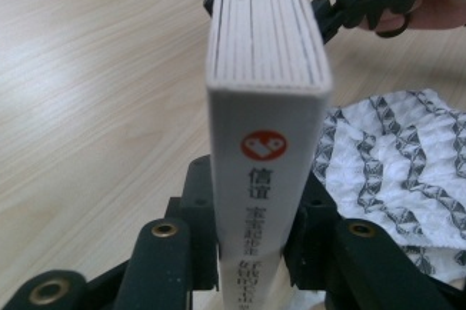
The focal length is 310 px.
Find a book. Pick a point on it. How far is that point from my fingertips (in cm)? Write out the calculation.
Where the fingertips would meet: at (244, 179), depth ≈ 11.2 cm
Book: at (268, 70), depth ≈ 4.7 cm
Ahead = object depth − fingertip depth = 4.7 − 11.2 = -6.5 cm
Right of the fingertips ≈ -0.3 cm
Down from the fingertips ≈ -2.0 cm
Straight-line distance = √(ahead² + right² + down²) = √((-6.5)² + (-0.3)² + (-2.0)²) = 6.8 cm
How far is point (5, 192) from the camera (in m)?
0.17
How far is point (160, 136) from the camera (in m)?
0.20
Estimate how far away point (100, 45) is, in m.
0.27
